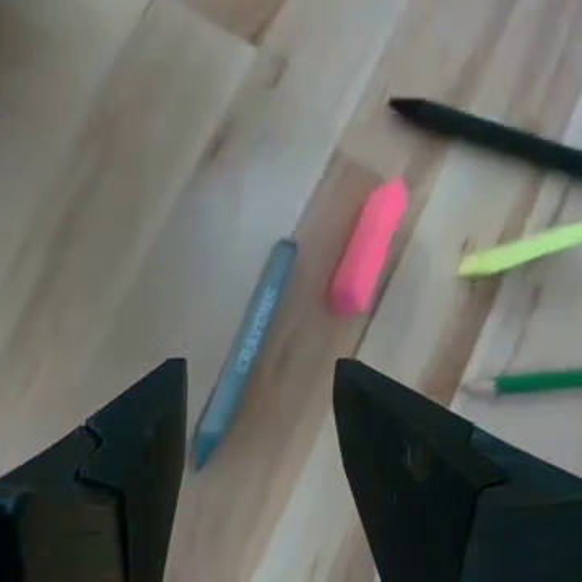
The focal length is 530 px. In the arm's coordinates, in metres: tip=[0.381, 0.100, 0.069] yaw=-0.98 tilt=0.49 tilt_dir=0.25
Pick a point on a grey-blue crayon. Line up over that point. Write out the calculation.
Grey-blue crayon: at (226, 395)
Going straight down, the gripper lands at: (210, 371)
Error right in the picture ~ 0.006 m
Error up in the picture ~ -0.010 m
Picture right, in the arm's axes = (cos(yaw), sin(yaw)) = (cos(-0.98), sin(-0.98)) = (0.557, -0.830)
Picture up, in the arm's axes = (-sin(yaw), cos(yaw)) = (0.830, 0.557)
Move = error right * picture right + error up * picture up = 0.006 * (0.557, -0.830) + (-0.010) * (0.830, 0.557) = (-0.005, -0.011) m
New position = tip + move = (0.381, 0.100) + (-0.005, -0.011) = (0.376, 0.089) m
Distance to move = sqrt((-0.005)**2 + (-0.011)**2) = 0.012 m
Lined up before moving (within 0.02 m)? 0.012 < 0.02, so yes
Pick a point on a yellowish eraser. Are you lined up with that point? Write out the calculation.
Yellowish eraser: at (508, 256)
Going straight down, the gripper lands at: (210, 371)
Error right in the picture ~ 0.111 m
Error up in the picture ~ 0.042 m
Picture right, in the arm's axes = (cos(yaw), sin(yaw)) = (cos(-0.98), sin(-0.98)) = (0.557, -0.830)
Picture up, in the arm's axes = (-sin(yaw), cos(yaw)) = (0.830, 0.557)
Move = error right * picture right + error up * picture up = 0.111 * (0.557, -0.830) + 0.042 * (0.830, 0.557) = (0.097, -0.069) m
New position = tip + move = (0.381, 0.100) + (0.097, -0.069) = (0.478, 0.031) m
Distance to move = sqrt(0.097**2 + (-0.069)**2) = 0.119 m
Lined up (within 0.02 m)? 0.119 >= 0.02, so no
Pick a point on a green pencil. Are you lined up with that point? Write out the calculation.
Green pencil: at (540, 381)
Going straight down, the gripper lands at: (210, 371)
Error right in the picture ~ 0.137 m
Error up in the picture ~ -0.006 m
Picture right, in the arm's axes = (cos(yaw), sin(yaw)) = (cos(-0.98), sin(-0.98)) = (0.557, -0.830)
Picture up, in the arm's axes = (-sin(yaw), cos(yaw)) = (0.830, 0.557)
Move = error right * picture right + error up * picture up = 0.137 * (0.557, -0.830) + (-0.006) * (0.830, 0.557) = (0.071, -0.117) m
New position = tip + move = (0.381, 0.100) + (0.071, -0.117) = (0.452, -0.017) m
Distance to move = sqrt(0.071**2 + (-0.117)**2) = 0.137 m
Lined up (within 0.02 m)? 0.137 >= 0.02, so no
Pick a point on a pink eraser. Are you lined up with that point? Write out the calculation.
Pink eraser: at (356, 278)
Going straight down, the gripper lands at: (210, 371)
Error right in the picture ~ 0.054 m
Error up in the picture ~ 0.034 m
Picture right, in the arm's axes = (cos(yaw), sin(yaw)) = (cos(-0.98), sin(-0.98)) = (0.557, -0.830)
Picture up, in the arm's axes = (-sin(yaw), cos(yaw)) = (0.830, 0.557)
Move = error right * picture right + error up * picture up = 0.054 * (0.557, -0.830) + 0.034 * (0.830, 0.557) = (0.058, -0.026) m
New position = tip + move = (0.381, 0.100) + (0.058, -0.026) = (0.439, 0.074) m
Distance to move = sqrt(0.058**2 + (-0.026)**2) = 0.064 m
Lined up (within 0.02 m)? 0.064 >= 0.02, so no
